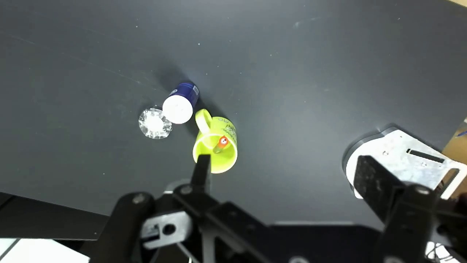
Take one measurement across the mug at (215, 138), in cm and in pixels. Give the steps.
Actual size ≈ 12.2 cm
Edge pixels: (213, 173), (217, 116)
Apparent size = √((217 - 213)² + (173 - 116)²) = 57 px
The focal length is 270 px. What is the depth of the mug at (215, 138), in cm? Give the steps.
Depth = focal length × actual size / apparent size = 270 × 12.2 / 57 = 57.8 cm
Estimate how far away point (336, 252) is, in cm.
8.3
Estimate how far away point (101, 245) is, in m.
0.084
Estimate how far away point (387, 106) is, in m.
0.587
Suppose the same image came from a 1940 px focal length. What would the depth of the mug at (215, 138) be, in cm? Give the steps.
Depth = focal length × actual size / apparent size = 1940 × 12.2 / 57 = 415.2 cm
